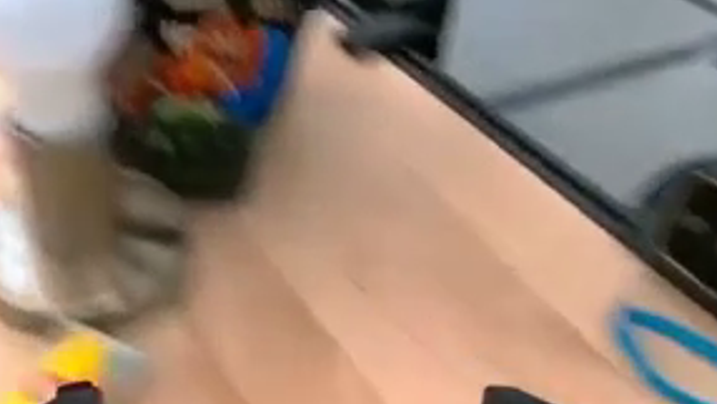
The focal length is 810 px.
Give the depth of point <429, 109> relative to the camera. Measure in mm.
477 millimetres.
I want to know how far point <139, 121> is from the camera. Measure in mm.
Looks like 388 millimetres.
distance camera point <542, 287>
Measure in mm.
About 371 millimetres from the camera.
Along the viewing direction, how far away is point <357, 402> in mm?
It's about 309 millimetres away.
